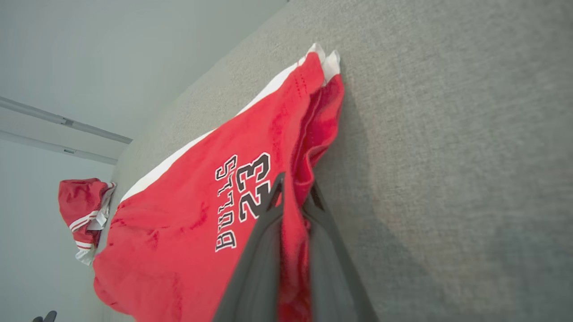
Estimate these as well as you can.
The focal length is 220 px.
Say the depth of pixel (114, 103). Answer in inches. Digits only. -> 27.7
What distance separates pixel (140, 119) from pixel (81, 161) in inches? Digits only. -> 10.3
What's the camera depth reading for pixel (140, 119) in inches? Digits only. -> 31.0
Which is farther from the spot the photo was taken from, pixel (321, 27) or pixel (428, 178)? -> pixel (321, 27)
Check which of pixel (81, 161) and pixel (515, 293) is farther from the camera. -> pixel (81, 161)
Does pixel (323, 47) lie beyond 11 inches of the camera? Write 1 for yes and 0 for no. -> 0
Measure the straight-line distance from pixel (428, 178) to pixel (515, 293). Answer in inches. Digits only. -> 1.8
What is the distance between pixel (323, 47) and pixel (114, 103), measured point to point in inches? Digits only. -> 31.9
